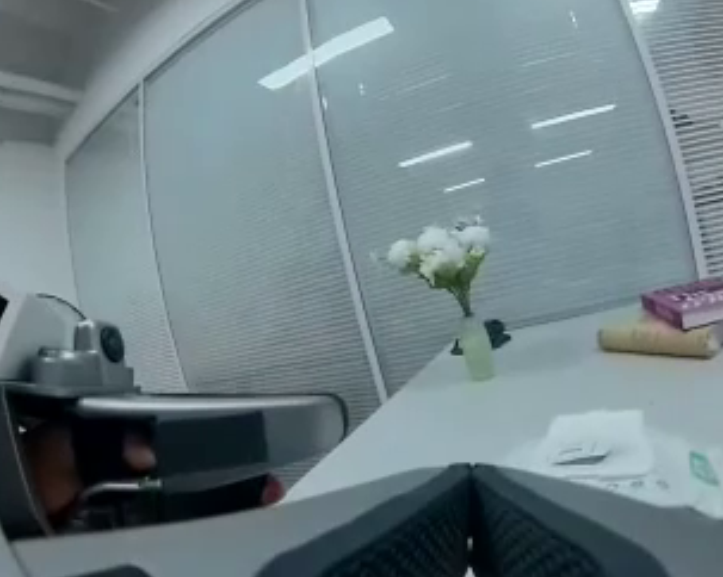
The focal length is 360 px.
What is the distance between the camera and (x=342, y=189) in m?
1.29

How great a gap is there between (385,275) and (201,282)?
0.95 meters

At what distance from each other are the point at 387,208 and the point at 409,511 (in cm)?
118.1

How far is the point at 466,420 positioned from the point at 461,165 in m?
0.84

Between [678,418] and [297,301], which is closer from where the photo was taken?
[678,418]

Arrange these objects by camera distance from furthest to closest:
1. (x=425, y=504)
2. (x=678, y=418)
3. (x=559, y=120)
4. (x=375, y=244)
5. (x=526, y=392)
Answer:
(x=375, y=244) → (x=559, y=120) → (x=526, y=392) → (x=678, y=418) → (x=425, y=504)

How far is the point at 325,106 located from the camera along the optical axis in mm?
1303

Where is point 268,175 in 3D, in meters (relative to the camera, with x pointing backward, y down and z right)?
(-1.455, -0.446, -0.382)

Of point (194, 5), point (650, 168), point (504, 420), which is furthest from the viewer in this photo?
point (194, 5)

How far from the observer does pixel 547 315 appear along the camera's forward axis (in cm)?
98.1

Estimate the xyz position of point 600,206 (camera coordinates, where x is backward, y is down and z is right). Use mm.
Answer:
(-874, -249, 677)

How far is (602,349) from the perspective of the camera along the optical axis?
573 millimetres

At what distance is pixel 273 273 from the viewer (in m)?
1.48

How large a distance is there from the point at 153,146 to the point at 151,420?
85.37 inches

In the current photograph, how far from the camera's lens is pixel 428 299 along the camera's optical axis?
3.833ft

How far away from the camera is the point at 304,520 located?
73mm

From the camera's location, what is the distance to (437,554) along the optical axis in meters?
0.08

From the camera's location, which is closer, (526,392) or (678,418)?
(678,418)

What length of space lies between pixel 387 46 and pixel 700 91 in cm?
105.8

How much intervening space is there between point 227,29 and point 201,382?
1.69 metres

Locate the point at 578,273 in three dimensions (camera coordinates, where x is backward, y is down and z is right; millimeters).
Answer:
(-924, -48, 629)

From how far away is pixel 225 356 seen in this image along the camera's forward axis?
5.513ft
